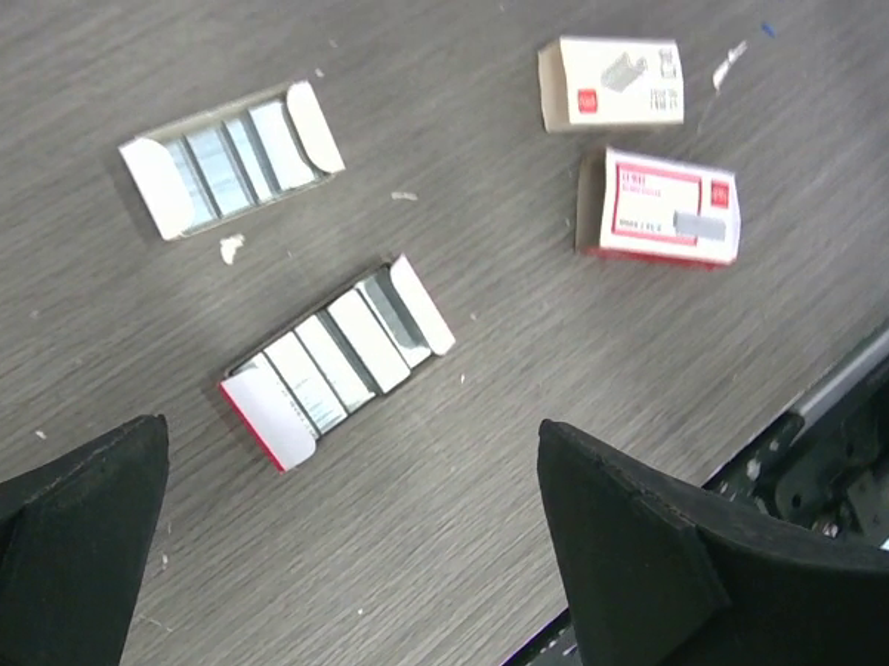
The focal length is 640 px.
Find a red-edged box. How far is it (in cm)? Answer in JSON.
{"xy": [658, 204], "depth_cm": 24.9}
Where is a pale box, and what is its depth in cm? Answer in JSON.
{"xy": [613, 83], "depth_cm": 24.0}
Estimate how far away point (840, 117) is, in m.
0.301
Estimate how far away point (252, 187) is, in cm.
20.3
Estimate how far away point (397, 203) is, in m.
0.230
